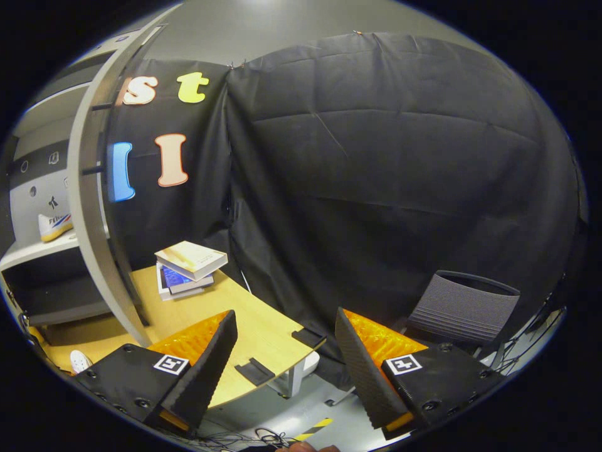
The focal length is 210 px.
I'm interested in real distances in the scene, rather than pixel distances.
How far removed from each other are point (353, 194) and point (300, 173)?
0.239m

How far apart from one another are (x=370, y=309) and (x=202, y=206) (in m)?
1.016

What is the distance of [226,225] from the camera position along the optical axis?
1068 mm

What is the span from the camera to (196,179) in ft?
3.096

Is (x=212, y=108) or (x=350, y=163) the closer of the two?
(x=350, y=163)

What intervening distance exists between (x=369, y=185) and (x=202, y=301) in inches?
28.59

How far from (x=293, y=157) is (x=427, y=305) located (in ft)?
2.682

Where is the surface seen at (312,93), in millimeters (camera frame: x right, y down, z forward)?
(59, -617, 652)

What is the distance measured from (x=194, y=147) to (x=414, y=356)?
3.842ft

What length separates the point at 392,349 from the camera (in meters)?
0.079

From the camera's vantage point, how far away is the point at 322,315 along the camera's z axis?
2.930 ft

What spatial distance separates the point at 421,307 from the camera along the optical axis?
1.845 feet

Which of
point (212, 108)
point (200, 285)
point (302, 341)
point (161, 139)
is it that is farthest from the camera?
point (212, 108)

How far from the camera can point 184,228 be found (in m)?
0.926

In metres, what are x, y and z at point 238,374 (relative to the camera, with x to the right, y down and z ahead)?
(-0.127, 0.362, 0.299)

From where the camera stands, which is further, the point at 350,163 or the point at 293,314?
the point at 293,314

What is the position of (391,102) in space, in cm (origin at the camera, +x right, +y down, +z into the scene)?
(32.5, -49.0, 51.5)

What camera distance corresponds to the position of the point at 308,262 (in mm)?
875

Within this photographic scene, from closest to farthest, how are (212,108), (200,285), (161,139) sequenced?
1. (200,285)
2. (161,139)
3. (212,108)

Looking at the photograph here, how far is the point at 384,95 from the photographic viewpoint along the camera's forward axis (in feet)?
1.703

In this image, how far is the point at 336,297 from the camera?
32.58 inches

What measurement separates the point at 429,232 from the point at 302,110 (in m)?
0.718

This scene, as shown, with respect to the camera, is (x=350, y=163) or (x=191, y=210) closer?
(x=350, y=163)
